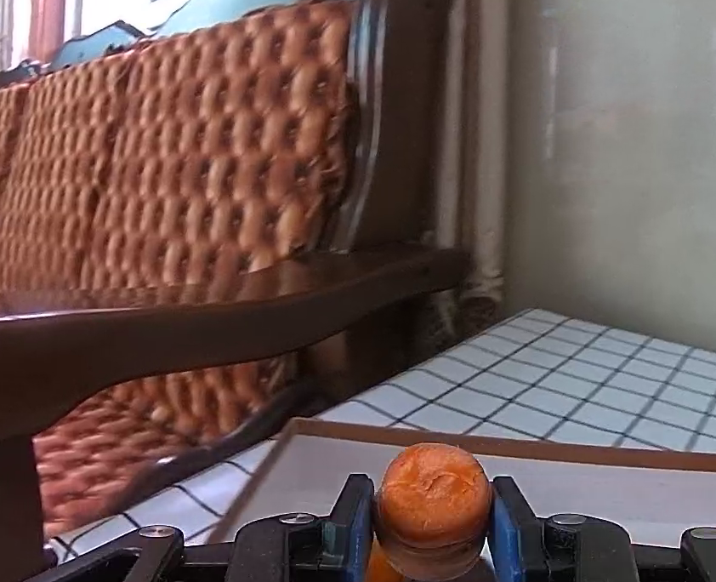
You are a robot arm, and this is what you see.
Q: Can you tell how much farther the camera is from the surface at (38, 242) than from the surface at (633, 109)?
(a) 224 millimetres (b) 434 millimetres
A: (b) 434 millimetres
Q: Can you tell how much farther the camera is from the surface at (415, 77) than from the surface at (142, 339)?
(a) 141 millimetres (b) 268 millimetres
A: (b) 268 millimetres
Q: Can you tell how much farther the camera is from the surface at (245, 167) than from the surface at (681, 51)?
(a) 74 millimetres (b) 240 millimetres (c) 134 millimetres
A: (c) 134 millimetres
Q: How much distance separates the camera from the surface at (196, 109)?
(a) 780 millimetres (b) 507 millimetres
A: (a) 780 millimetres
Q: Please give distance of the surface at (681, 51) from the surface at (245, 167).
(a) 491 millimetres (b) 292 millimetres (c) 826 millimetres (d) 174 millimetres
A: (a) 491 millimetres
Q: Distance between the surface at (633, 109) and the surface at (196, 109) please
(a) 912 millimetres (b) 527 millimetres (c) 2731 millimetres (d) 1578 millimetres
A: (b) 527 millimetres
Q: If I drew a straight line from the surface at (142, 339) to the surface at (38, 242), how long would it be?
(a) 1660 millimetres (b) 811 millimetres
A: (b) 811 millimetres
